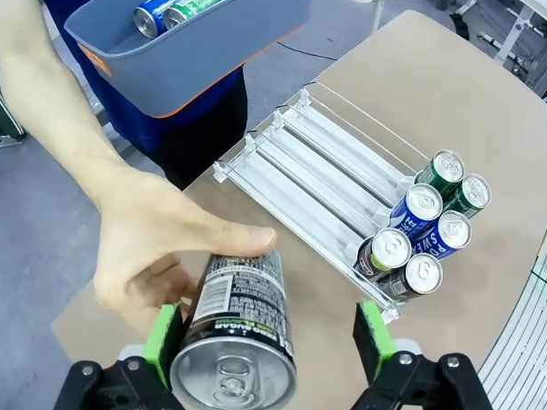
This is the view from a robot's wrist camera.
Input: Which lies at the greater depth: the spot at 281,324 or the spot at 363,85? Tell me briefly.
Output: The spot at 363,85, I'd say.
Input: Compute the depth difference, the spot at 470,320 minus the spot at 141,184. (in millimetres) Tell me briefly.
Output: That's about 243 mm.
Input: Could you tell me how far apart the spot at 307,155 and the spot at 134,154 really are? (in millimetres) Tell me briefly.
Output: roughly 1363 mm
Input: Work out how far the spot at 401,191 is from the camera's viewpoint. (in millimetres) Tell me briefly.
Output: Maybe 531 mm.
Input: Which is the closer of the two, the spot at 134,154 or the spot at 307,155? Tell me briefly.
Output: The spot at 307,155 is nearer the lens.
Input: How much is the distance from the spot at 401,191 to the spot at 281,324? (in millimetres) Tell me briefly.
Output: About 450 mm.
